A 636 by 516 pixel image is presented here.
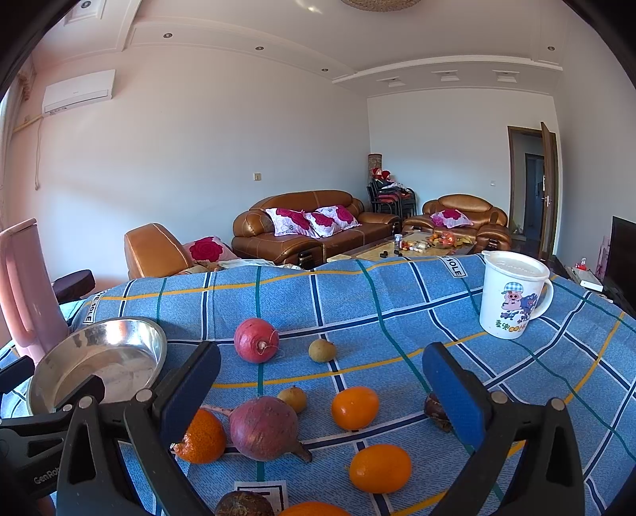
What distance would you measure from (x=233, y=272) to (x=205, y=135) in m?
2.505

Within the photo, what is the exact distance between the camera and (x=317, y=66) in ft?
8.588

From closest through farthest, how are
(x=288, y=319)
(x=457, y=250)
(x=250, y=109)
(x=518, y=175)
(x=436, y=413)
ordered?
(x=436, y=413) → (x=288, y=319) → (x=457, y=250) → (x=250, y=109) → (x=518, y=175)

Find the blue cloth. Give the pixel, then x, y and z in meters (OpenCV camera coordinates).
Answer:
[398, 302], at (0.104, 0.039, 0.318)

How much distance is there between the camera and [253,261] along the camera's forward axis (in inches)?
62.44

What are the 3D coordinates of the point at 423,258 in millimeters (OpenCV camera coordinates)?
(166, -23, 368)

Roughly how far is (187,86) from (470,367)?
2.994 m

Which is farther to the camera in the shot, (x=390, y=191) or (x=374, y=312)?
(x=390, y=191)

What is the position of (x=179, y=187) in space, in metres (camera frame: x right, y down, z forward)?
(-1.407, -0.856, 2.019)

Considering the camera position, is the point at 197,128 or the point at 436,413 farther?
the point at 197,128

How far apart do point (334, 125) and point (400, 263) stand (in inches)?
150.91

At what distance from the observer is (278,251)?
6.688 ft

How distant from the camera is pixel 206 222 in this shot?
7.638 ft

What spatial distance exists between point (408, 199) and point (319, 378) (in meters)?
4.005

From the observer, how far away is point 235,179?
2.465 m

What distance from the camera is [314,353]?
0.814 ft

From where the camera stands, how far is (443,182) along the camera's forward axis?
136.00 inches

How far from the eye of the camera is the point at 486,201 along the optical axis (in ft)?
9.551
